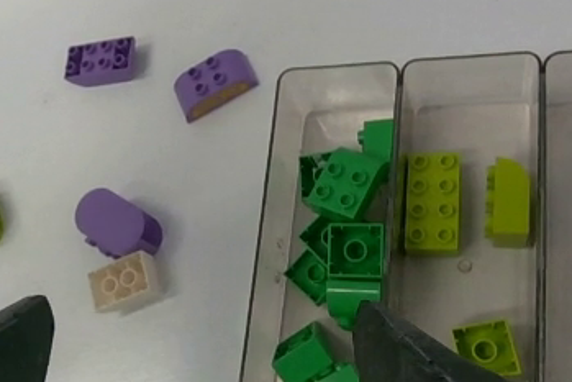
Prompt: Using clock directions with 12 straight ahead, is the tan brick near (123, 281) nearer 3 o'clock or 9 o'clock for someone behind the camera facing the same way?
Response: 9 o'clock

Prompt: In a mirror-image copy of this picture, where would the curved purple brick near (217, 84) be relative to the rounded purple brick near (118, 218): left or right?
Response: left

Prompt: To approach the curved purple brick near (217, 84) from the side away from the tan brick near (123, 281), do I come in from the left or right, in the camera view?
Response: right

